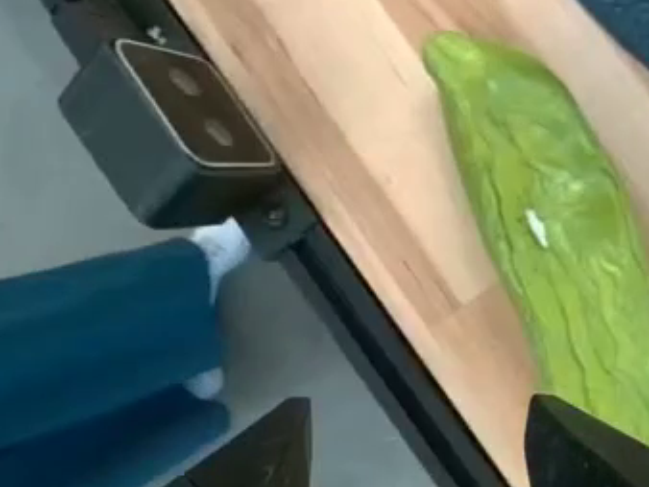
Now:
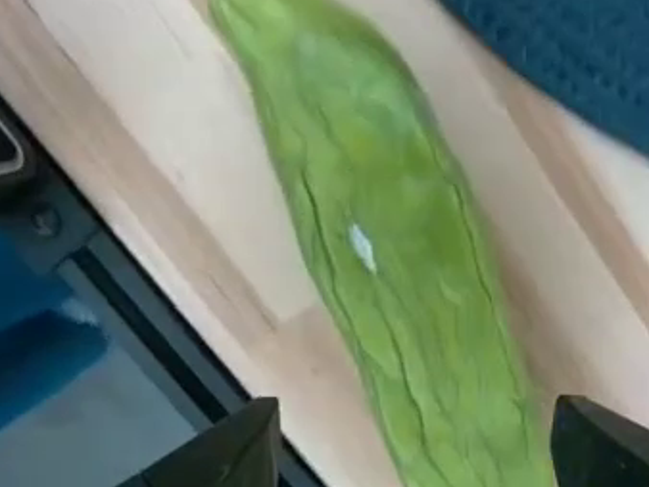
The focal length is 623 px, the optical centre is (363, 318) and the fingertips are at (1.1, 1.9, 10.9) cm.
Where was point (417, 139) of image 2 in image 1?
[582, 141]
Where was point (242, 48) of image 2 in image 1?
[445, 80]
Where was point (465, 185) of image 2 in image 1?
[622, 176]
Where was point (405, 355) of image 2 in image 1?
[570, 318]
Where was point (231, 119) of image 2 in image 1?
[432, 134]
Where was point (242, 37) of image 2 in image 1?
[445, 72]
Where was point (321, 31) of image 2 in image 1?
[505, 67]
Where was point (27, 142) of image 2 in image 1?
[274, 152]
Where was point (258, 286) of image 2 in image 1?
[443, 270]
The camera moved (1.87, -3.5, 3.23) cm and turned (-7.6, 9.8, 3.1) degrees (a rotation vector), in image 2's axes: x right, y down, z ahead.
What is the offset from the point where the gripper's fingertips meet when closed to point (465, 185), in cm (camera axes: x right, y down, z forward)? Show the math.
Match in image 1: (622, 176)
Lens distortion: small
Without the rotation = (622, 176) rotated by (7.6, -9.8, -3.1) degrees = (502, 85)
Disparity in y = 85 - 185 = -100 px
Pixels from centre = 85 - 318 = -233 px
Depth = (focal length * move down - pixels from centre * move ahead) / disparity = (623 * (-3.5) - (-233) * 3.23) / (-100) = (-2180.5 - (-752.59)) / (-100) = -1427.91 / (-100) = 14.3 cm
Right of the camera = (x - centre x) * depth / focal length = (465 - 363) * 14.3 / 623 = 2.3 cm
Down from the camera = (y - centre y) * depth / focal length = (185 - 318) * 14.3 / 623 = -3.1 cm
From the fingertips = (right, down, depth) - fingertips = (2.3, -3.1, 14.3) - (1.1, 1.9, 10.9) = (1.2, -5.0, 3.4) cm
Between the fingers? no
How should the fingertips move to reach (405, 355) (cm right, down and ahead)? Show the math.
Match in image 1: (570, 318)
Lens distortion: small
Without the rotation = (570, 318) rotated by (7.6, -9.8, -3.1) degrees = (456, 228)
Disparity in y = 228 - 355 = -127 px
Pixels from centre = 228 - 318 = -90 px
Depth = (focal length * move down - pixels from centre * move ahead) / disparity = (623 * (-3.5) - (-90) * 3.23) / (-127) = (-2180.5 - (-290.7)) / (-127) = -1889.8 / (-127) = 14.9 cm
Right of the camera = (x - centre x) * depth / focal length = (405 - 363) * 14.9 / 623 = 1.0 cm
Down from the camera = (y - centre y) * depth / focal length = (355 - 318) * 14.9 / 623 = 0.9 cm
From the fingertips = (right, down, depth) - fingertips = (1.0, 0.9, 14.9) - (1.1, 1.9, 10.9) = (-0.1, -1.0, 4.0) cm
Between the fingers? no
